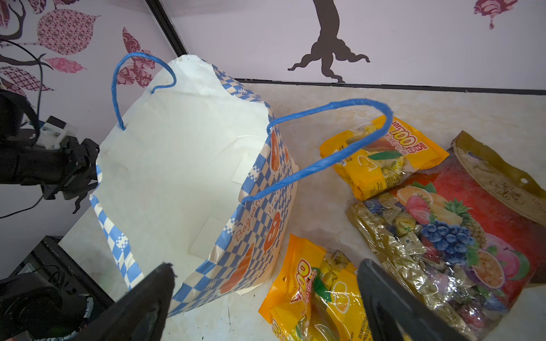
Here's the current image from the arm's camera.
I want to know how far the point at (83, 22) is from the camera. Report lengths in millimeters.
543 millimeters

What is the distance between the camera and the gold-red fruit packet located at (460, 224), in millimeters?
274 millimeters

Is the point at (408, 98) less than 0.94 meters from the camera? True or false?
true

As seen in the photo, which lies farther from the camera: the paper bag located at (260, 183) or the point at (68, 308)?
the point at (68, 308)

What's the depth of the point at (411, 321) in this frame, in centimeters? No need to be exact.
6 centimeters

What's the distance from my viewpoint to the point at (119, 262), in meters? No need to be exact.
0.18 meters

